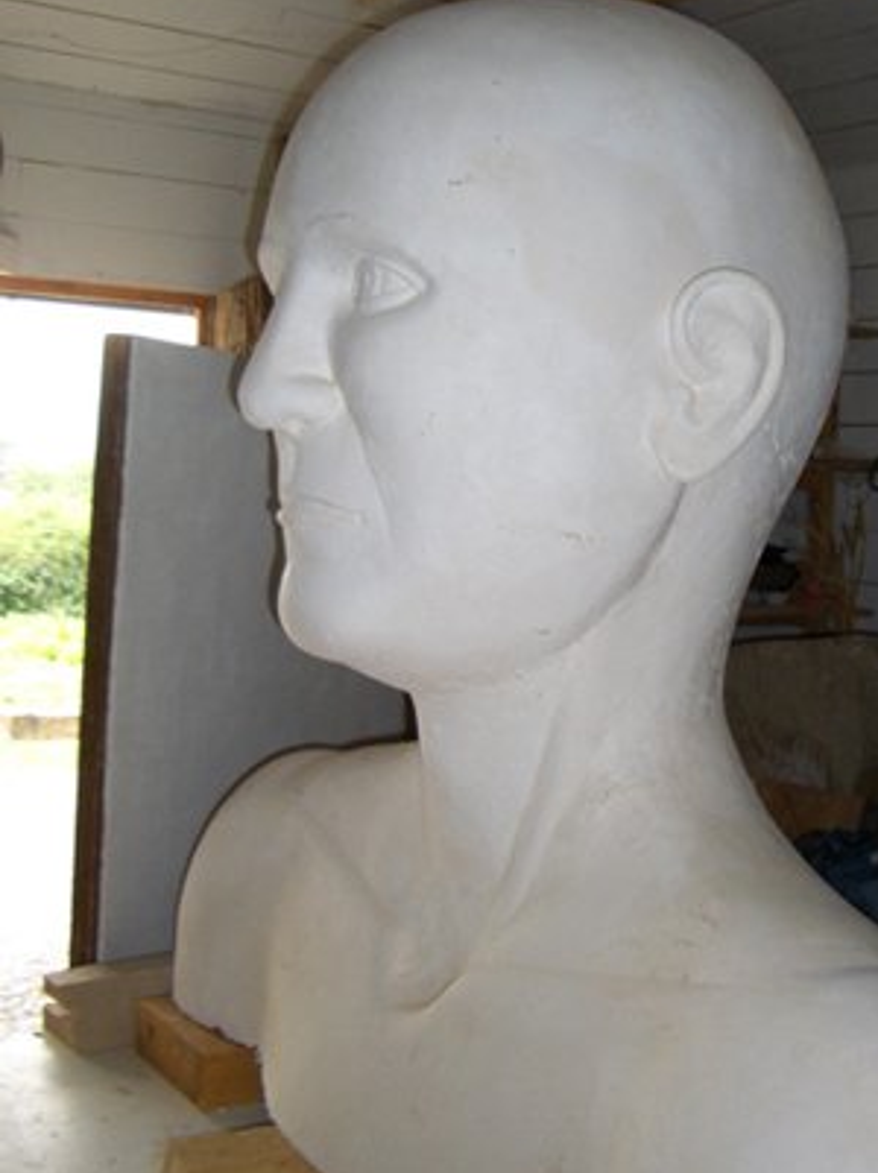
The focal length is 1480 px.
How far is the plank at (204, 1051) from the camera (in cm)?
333.8
